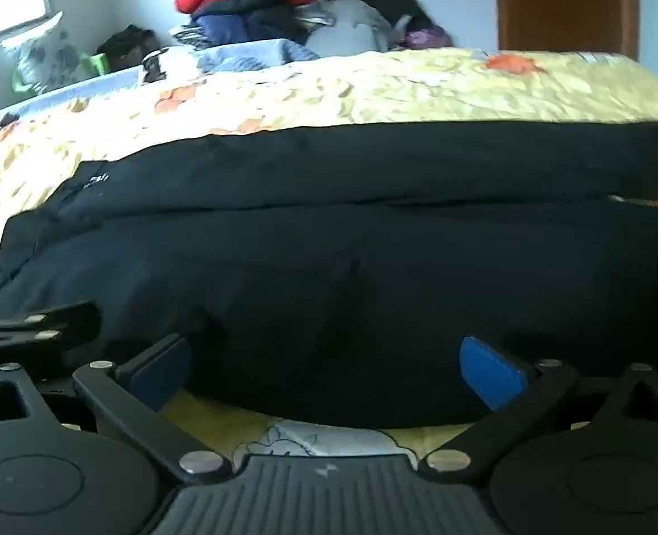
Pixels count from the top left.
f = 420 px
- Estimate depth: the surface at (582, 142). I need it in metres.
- The camera is 0.294 metres from the surface at (582, 142).
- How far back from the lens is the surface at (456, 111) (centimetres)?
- Maybe 42.3 centimetres.
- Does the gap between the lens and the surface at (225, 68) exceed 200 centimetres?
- no
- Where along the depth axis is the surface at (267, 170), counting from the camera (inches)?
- About 12.1 inches from the camera.
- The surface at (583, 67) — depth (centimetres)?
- The depth is 52.8 centimetres.
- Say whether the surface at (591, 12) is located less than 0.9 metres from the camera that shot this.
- no
